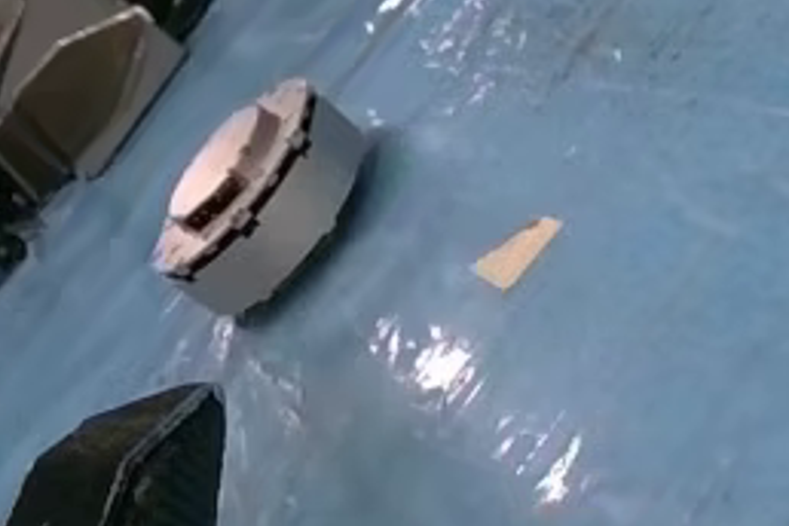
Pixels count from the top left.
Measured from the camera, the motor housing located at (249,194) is 42.6 cm away.
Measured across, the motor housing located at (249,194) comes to 8.7 cm.
